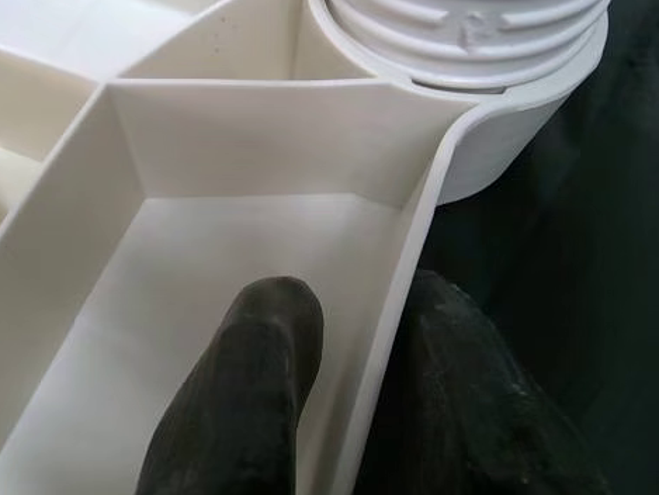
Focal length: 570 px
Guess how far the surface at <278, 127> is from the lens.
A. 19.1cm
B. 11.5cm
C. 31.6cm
B.
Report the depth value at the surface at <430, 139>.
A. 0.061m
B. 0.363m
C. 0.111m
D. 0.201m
C.
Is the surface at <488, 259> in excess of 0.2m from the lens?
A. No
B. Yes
A.
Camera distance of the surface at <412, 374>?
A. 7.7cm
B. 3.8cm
A.
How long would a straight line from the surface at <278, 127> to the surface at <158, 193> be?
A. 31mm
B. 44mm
B.
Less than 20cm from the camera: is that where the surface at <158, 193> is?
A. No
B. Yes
B.
